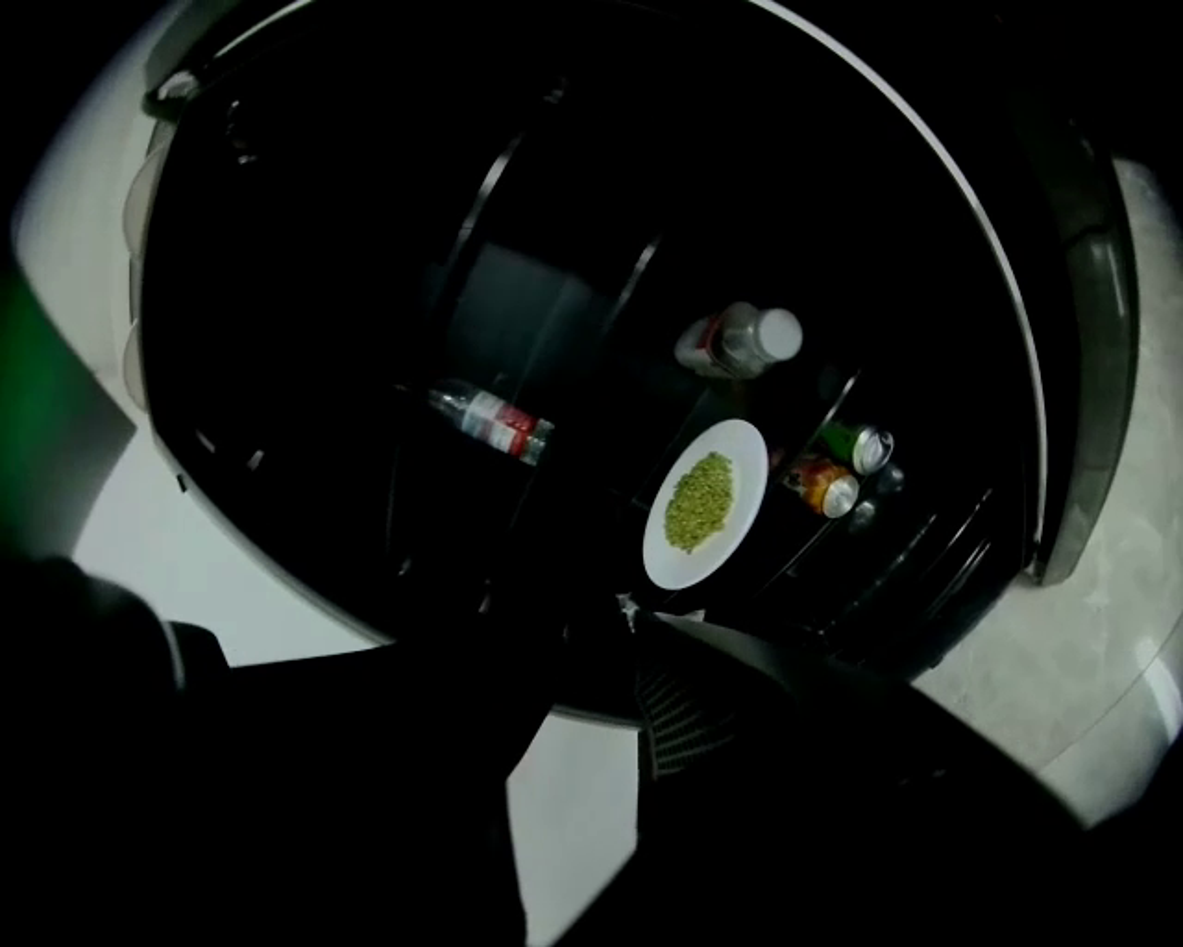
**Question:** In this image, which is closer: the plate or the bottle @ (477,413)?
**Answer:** the plate

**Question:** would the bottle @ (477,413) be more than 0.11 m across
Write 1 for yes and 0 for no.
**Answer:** 0

